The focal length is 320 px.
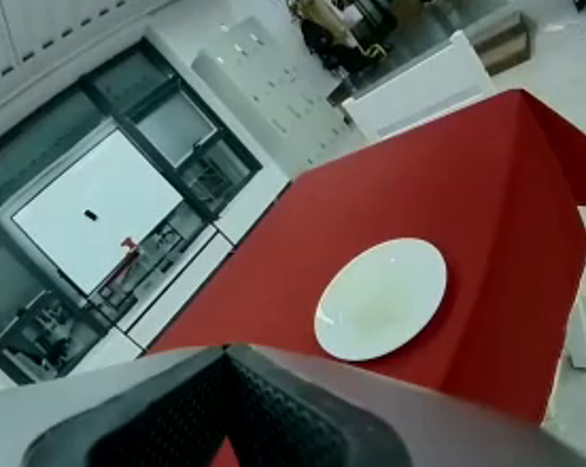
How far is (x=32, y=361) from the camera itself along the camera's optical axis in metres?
2.001

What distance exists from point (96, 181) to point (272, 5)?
261.8 cm

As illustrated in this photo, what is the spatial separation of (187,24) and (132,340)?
9.177 feet

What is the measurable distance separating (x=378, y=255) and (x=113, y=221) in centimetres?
196.8

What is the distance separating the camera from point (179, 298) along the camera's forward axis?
244.5 cm

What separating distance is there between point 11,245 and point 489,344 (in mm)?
2843

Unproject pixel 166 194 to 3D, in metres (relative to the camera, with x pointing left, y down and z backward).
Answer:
(0.846, -0.258, -2.032)

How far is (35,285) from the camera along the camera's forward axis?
80.13 inches

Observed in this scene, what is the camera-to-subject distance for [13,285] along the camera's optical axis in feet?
6.367

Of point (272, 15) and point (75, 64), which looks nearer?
point (75, 64)

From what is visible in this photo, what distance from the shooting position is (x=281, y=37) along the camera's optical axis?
2913 millimetres

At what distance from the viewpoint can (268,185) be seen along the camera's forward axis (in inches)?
112.97

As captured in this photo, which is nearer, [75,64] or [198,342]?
[198,342]

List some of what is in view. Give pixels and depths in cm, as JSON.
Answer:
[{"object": "plate", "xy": [381, 296], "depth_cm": 26.2}]

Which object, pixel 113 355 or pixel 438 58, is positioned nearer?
pixel 438 58

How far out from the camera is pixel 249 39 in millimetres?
2374

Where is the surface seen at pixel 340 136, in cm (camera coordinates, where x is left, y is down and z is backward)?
(-43.5, -84.4, -276.8)

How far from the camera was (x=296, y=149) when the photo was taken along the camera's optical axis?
252.5 centimetres
